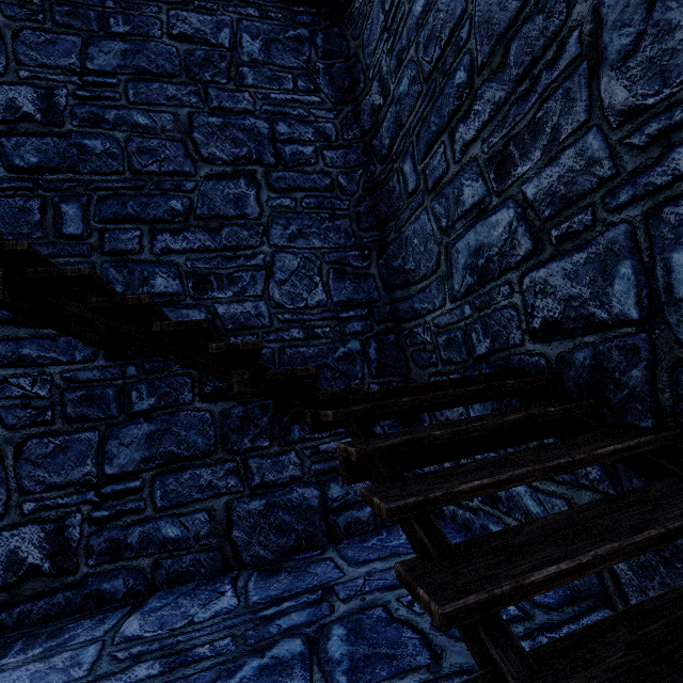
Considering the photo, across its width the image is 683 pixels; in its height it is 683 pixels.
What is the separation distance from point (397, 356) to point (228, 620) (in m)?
3.28

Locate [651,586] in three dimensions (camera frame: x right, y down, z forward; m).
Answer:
(1.86, 1.47, 2.05)

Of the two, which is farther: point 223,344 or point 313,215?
point 313,215

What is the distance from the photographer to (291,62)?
5.26 meters

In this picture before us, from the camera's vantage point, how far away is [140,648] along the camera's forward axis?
2.71m

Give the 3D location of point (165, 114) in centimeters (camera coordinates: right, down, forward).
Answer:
(-236, -305, 459)

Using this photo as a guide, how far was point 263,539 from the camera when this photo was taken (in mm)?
3908

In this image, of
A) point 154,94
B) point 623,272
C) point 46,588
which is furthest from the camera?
point 154,94

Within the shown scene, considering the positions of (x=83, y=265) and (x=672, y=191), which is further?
(x=83, y=265)

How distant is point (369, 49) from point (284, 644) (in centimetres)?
689

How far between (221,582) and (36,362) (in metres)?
3.06

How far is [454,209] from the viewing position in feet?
11.4

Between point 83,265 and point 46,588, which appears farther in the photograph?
point 83,265

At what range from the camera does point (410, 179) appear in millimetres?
4215

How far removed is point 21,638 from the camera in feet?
10.2

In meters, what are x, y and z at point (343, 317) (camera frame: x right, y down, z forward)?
(0.02, -0.33, 4.68)

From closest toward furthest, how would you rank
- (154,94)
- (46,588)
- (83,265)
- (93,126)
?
1. (46,588)
2. (83,265)
3. (93,126)
4. (154,94)

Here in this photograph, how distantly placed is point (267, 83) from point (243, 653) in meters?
6.63

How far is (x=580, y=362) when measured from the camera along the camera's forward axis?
234 cm

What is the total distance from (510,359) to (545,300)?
2.01ft

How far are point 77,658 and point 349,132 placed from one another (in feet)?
21.7

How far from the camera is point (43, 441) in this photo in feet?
11.7

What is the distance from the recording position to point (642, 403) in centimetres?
199
